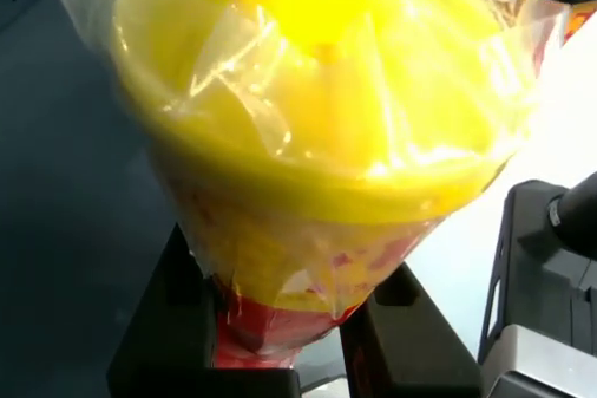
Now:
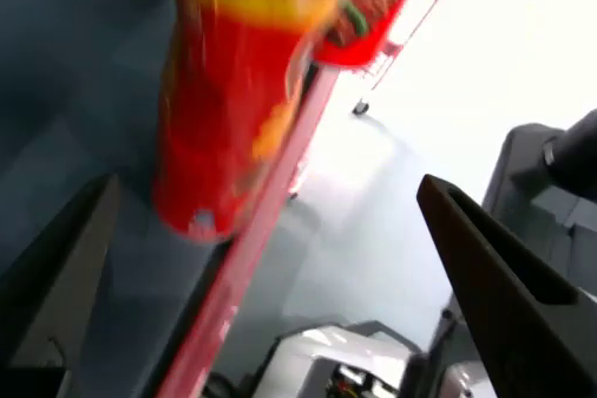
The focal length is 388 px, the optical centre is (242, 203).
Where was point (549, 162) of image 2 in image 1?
[555, 223]
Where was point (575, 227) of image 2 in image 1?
[590, 291]
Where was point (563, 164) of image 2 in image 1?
[569, 225]
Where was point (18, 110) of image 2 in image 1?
[22, 255]
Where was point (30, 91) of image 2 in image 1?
[33, 231]
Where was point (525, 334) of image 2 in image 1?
on the gripper
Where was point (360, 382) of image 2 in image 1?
out of view
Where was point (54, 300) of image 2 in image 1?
on the gripper
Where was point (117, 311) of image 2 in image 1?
out of view
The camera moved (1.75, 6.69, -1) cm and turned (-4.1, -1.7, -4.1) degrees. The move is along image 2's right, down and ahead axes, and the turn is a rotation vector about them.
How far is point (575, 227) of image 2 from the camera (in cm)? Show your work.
In image 1: (590, 291)
Lens distortion: small
With the camera's turn undone = (590, 291) rotated by (4.1, 1.7, 4.1) degrees = (599, 289)
Parallax in y = 289 - 227 = 62 px
Pixels from centre = 289 - 203 = 86 px
Depth = (focal length * move down - pixels from centre * move ahead) / parallax = (388 * 6.69 - 86 * (-1)) / 62 = (2595.72 - (-86)) / 62 = 2681.72 / 62 = 43.3 cm
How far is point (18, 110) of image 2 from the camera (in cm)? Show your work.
In image 1: (22, 255)
Lens distortion: small
With the camera's turn undone = (22, 255) rotated by (4.1, 1.7, 4.1) degrees = (36, 211)
Parallax in y = 211 - 110 = 101 px
Pixels from centre = 211 - 203 = 8 px
Depth = (focal length * move down - pixels from centre * move ahead) / parallax = (388 * 6.69 - 8 * (-1)) / 101 = (2595.72 - (-8)) / 101 = 2603.72 / 101 = 25.8 cm
